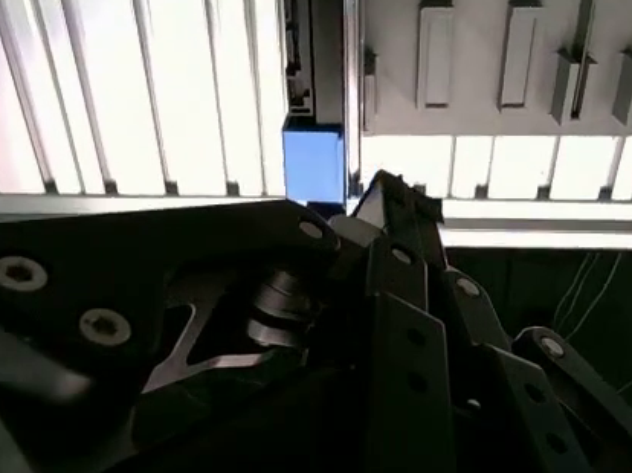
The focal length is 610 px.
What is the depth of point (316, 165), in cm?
20.7
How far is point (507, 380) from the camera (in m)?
0.10
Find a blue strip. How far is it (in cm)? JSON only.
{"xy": [313, 153], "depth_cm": 20.5}
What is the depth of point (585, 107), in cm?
32.8
